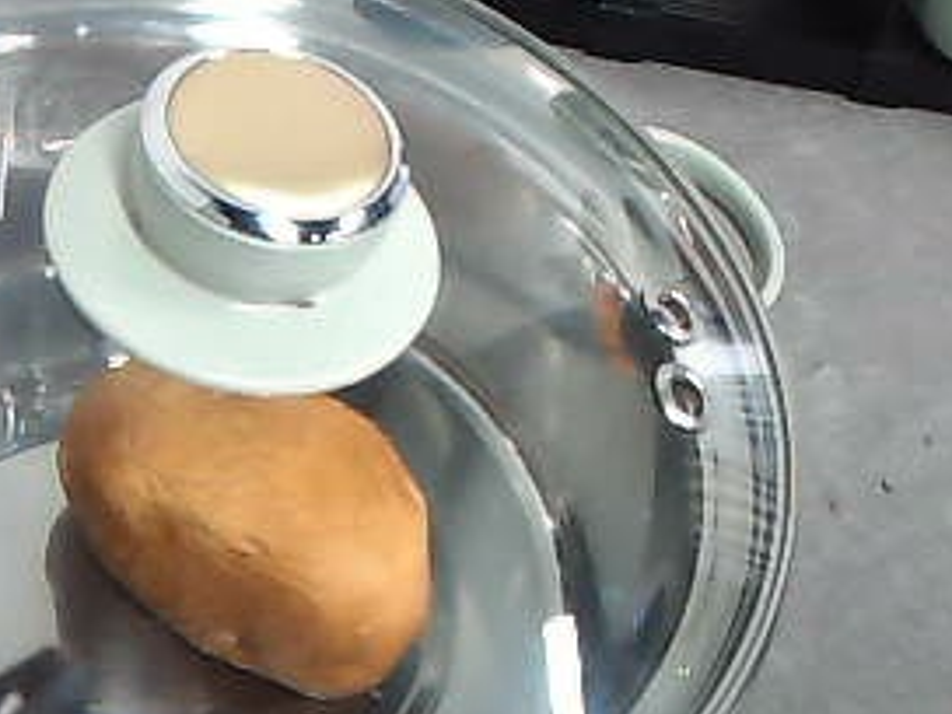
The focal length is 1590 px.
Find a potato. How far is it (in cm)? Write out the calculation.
Location: (264, 526)
Endpoints: (63, 440), (428, 592)
Size in pixels = √((428 − 63)² + (592 − 440)²) = 395 px
Real size ≈ 8.7 cm
Distance = focal length × real size / size in pixels = 1590 × 8.7 / 395 = 35.0 cm
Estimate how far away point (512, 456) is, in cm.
42.8
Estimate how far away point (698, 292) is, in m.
0.371
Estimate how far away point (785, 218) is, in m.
0.619
